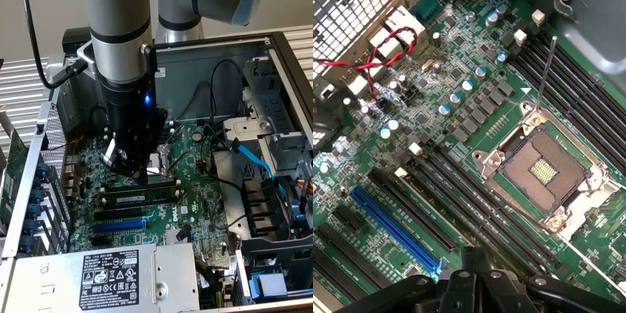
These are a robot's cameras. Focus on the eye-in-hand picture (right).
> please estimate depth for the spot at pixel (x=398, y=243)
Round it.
0.21 m.
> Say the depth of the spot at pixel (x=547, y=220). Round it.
0.21 m.
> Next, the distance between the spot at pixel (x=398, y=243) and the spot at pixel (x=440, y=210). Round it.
0.04 m.
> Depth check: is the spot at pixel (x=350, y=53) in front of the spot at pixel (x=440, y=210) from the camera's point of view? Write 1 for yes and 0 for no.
1
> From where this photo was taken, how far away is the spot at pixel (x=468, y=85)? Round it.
0.20 m.
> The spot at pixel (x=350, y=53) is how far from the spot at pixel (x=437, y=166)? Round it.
0.10 m.
